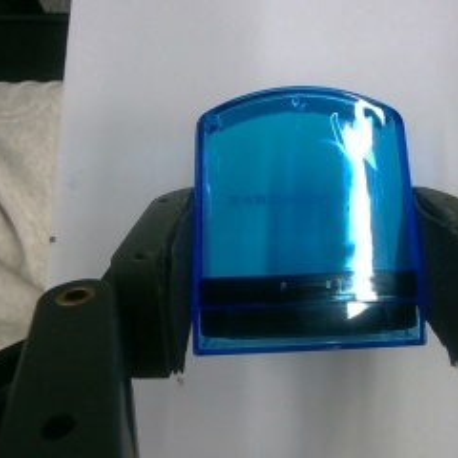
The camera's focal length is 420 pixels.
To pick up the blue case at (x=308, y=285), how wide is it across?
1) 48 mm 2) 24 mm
1
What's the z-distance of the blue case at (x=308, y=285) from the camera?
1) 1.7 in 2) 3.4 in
2
